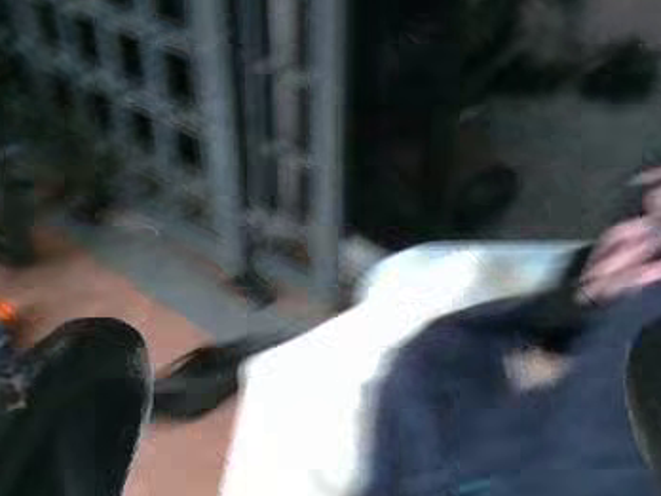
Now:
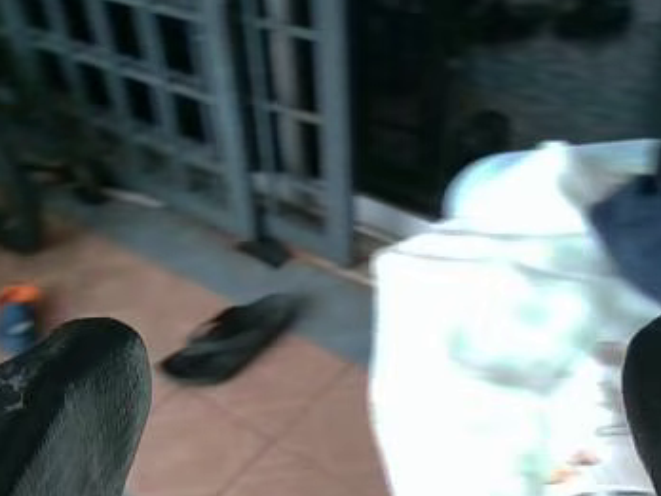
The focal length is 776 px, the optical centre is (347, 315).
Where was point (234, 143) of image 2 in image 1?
[228, 178]
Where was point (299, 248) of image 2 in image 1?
[285, 289]
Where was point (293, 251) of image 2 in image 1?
[279, 292]
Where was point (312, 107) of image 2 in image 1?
[306, 149]
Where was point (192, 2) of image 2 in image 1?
[196, 36]
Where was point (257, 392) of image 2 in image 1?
[221, 436]
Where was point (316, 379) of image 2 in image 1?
hidden
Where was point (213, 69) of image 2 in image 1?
[212, 103]
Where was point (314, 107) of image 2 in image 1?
[308, 149]
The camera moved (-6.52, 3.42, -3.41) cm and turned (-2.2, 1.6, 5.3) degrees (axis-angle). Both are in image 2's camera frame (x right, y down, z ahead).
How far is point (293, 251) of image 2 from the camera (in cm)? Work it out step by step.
Match in image 1: (279, 292)
Lens distortion: small
Without the rotation = (279, 292) rotated by (2.2, -1.6, -5.3) degrees = (254, 269)
Disparity in x = 254 - 293 = -39 px
Pixels from centre = 254 - 347 = -93 px
Depth = (focal length * move right - pixels from centre * move ahead) / disparity = (776 * (-6.52) - (-93) * (-3.41)) / (-39) = (-5059.52 - 317.13) / (-39) = -5376.65 / (-39) = 137.9 cm
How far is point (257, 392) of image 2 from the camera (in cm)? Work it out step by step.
Match in image 1: (221, 436)
Lens distortion: small
Without the rotation = (221, 436) rotated by (2.2, -1.6, -5.3) degrees = (210, 418)
Disparity in x = 210 - 257 = -47 px
Pixels from centre = 210 - 347 = -137 px
Depth = (focal length * move right - pixels from centre * move ahead) / disparity = (776 * (-6.52) - (-137) * (-3.41)) / (-47) = (-5059.52 - 467.17) / (-47) = -5526.69 / (-47) = 117.6 cm
